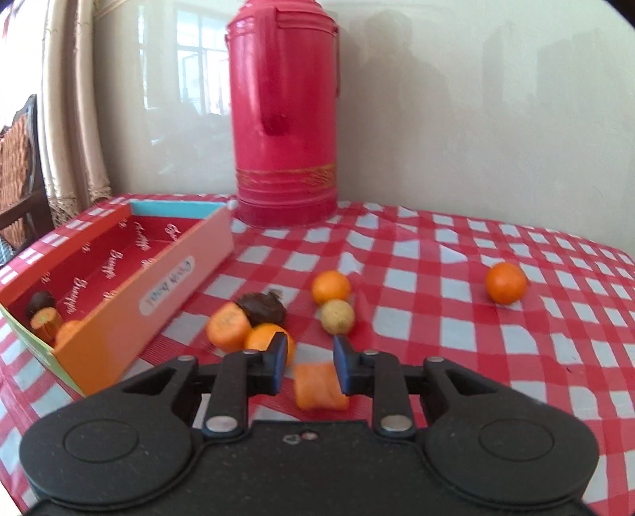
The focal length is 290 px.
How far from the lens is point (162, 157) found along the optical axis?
56.6 cm

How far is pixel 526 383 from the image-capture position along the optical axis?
15.9 cm

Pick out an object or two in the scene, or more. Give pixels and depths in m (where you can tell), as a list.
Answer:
- red box [118,317]: 0.173 m
- tall red thermos [284,118]: 0.309 m
- dark fruit [40,301]
- stubby orange chunk [319,387]: 0.153 m
- tan ball [337,316]: 0.211 m

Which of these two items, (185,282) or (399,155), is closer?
(185,282)

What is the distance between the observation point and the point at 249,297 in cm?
21.6

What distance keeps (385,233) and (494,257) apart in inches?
5.63

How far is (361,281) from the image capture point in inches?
10.91

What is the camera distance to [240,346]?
18.9 centimetres

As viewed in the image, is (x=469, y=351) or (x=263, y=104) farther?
(x=263, y=104)

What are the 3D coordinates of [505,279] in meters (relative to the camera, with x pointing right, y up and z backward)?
(0.173, -0.008, -0.222)

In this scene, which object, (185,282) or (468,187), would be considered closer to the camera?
(185,282)

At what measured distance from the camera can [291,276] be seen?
0.950 ft

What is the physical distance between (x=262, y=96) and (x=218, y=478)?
33.7 cm

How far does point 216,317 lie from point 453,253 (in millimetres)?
255

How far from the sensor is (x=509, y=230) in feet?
1.236

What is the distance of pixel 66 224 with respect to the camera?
1.514ft

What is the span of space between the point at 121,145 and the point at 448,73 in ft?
2.379

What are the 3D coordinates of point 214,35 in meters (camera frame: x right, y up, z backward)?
(-0.179, 0.436, -0.400)
